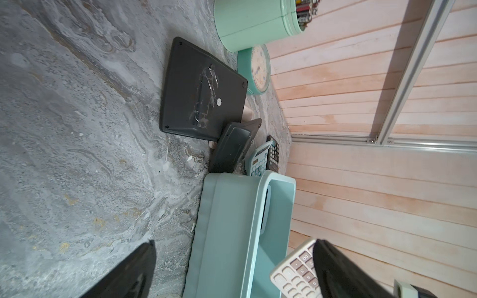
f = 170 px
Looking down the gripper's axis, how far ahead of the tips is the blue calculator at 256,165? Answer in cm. Estimated 35.9cm.
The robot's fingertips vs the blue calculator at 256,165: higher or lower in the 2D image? In the 2D image, the robot's fingertips appear lower than the blue calculator at 256,165.
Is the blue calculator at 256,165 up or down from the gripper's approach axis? You'd move down.
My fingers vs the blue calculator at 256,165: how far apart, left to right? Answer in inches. Probably 2.5in right.
